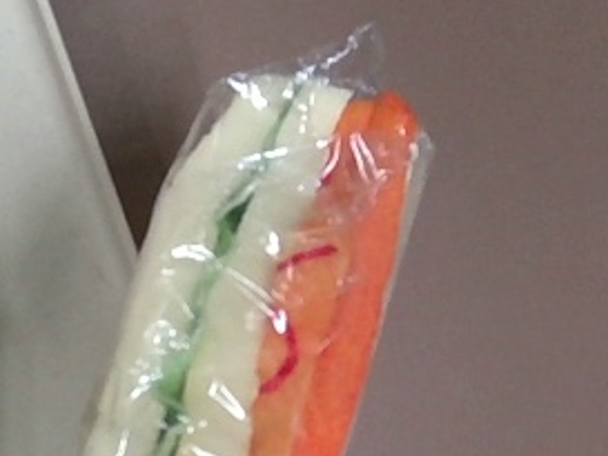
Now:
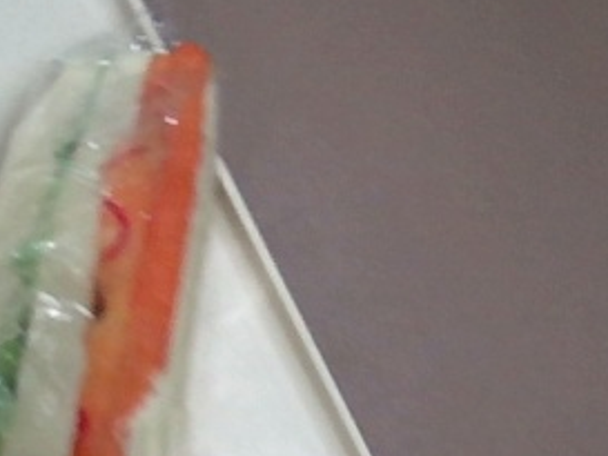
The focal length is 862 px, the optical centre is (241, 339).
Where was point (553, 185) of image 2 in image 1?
[435, 294]
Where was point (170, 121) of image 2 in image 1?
moved
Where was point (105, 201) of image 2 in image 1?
moved
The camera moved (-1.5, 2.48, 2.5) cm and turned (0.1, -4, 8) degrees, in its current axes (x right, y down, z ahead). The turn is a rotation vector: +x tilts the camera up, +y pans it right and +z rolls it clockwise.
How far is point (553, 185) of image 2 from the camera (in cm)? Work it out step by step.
In image 1: (435, 294)
Lens distortion: small
Without the rotation = (435, 294) rotated by (-0.1, 4, -8) degrees = (491, 263)
Shift in y = 263 - 185 = 78 px
Pixels from centre = 263 - 339 = -76 px
Depth = (focal length * move down - pixels from centre * move ahead) / shift = (862 * 2.48 - (-76) * 2.5) / 78 = (2137.76 - (-190)) / 78 = 2327.76 / 78 = 29.8 cm
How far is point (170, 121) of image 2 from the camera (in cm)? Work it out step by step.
In image 1: it moved, so can't triangulate
Depth ≈ 19.9 cm
